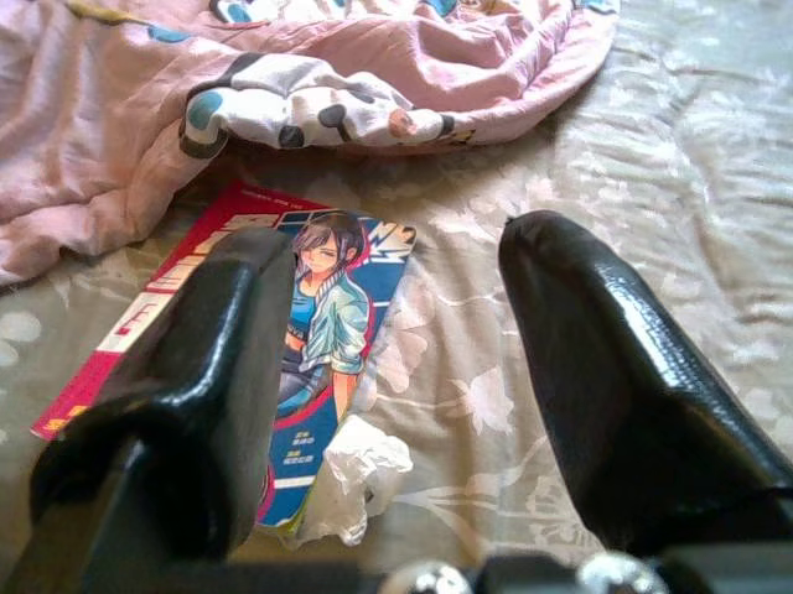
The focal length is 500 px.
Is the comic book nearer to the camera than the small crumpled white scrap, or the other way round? The small crumpled white scrap
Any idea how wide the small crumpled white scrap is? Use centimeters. ~3.4 cm
